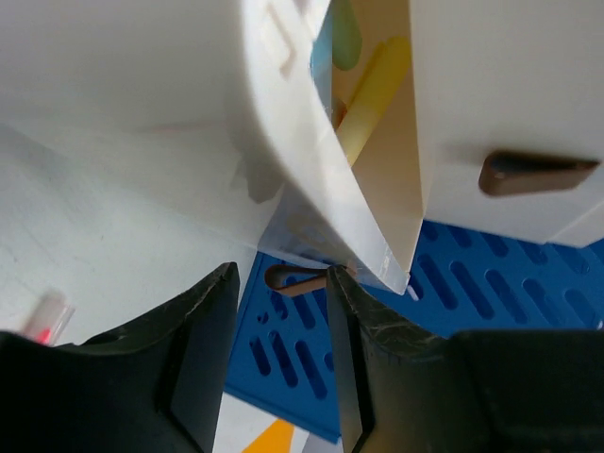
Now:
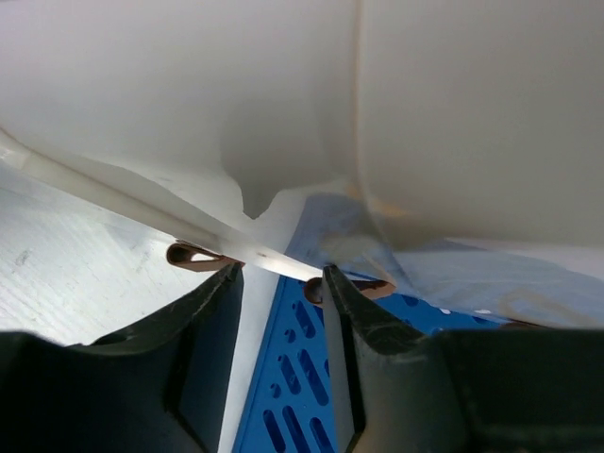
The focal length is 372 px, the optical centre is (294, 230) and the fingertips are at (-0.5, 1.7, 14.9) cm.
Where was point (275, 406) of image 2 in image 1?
[261, 331]
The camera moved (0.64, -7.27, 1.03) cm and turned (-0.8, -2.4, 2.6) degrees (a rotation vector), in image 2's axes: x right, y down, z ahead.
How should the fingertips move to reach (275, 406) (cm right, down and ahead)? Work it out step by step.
In image 1: (261, 331)
Lens distortion: small
With the camera's turn undone = (261, 331) rotated by (0.8, 2.4, -2.6) degrees = (281, 326)
Shift in y = 326 - 406 = -80 px
Pixels from centre = 326 - 230 = 96 px
Depth = (focal length · move down - pixels from centre · move ahead) / shift = (372 · (-7.27) - 96 · 1.03) / (-80) = (-2704.44 - 98.88) / (-80) = -2803.32 / (-80) = 35.0 cm
Right of the camera ≈ -1.9 cm
Down from the camera ≈ 16.7 cm
From the fingertips = (right, down, depth) - fingertips = (-1.9, 16.7, 35.0) - (-0.5, 1.7, 14.9) = (-1.4, 15.0, 20.1) cm
Is that point where the fingertips would close? no
